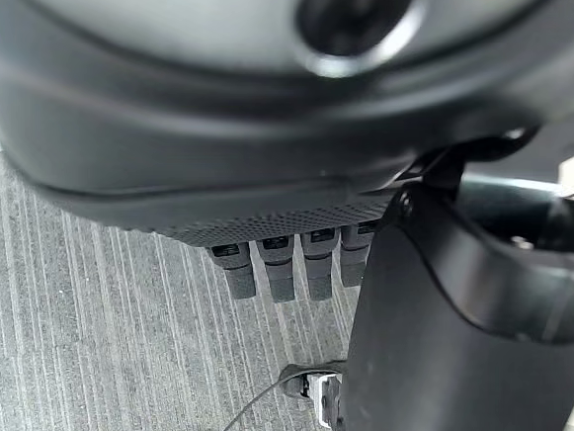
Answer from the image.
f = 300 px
Prompt: Quick one: depth of the spot at pixel (225, 385)? Roughly is fine.
Response: 492 millimetres.

Prompt: How far into the scene is the spot at pixel (21, 335), counting from the camera? Roughly is fine.
Response: 500 millimetres.

Prompt: Distance, the spot at pixel (361, 216) to the spot at pixel (142, 190)? Roughly is fine.
Response: 57 millimetres.

Prompt: Estimate how far the spot at pixel (324, 154) lies from the spot at pixel (329, 321) in the physical scene. Roughly is fine.
Response: 500 millimetres.

Prompt: what is distance of the spot at pixel (329, 321) to the camera
Roughly is fine.
Response: 510 millimetres.

Prompt: ok so the spot at pixel (142, 190) and the spot at pixel (361, 216), which one is further away from the camera in this shot
Response: The spot at pixel (361, 216).

Prompt: Estimate how far the spot at pixel (225, 385) lies from the spot at pixel (417, 75) in the physical scene. Roughly is fine.
Response: 551 millimetres.

Prompt: depth from camera for the spot at pixel (417, 75)
Roughly is fine.
Response: 46 millimetres.

